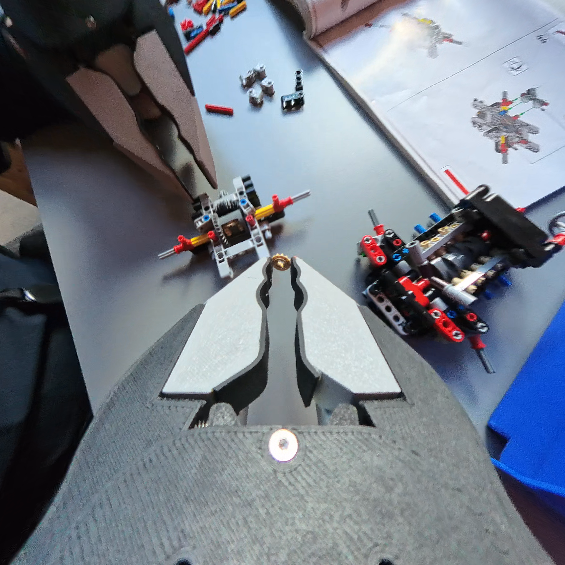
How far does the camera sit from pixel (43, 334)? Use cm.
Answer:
23.8 cm.
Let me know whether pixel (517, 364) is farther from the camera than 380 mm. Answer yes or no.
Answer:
No
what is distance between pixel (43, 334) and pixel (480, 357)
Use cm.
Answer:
It's about 37.5 cm.
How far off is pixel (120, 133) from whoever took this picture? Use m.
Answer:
0.169 m or so.
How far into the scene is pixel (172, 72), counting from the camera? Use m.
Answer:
Depth: 0.168 m.
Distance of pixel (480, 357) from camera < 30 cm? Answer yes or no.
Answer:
Yes
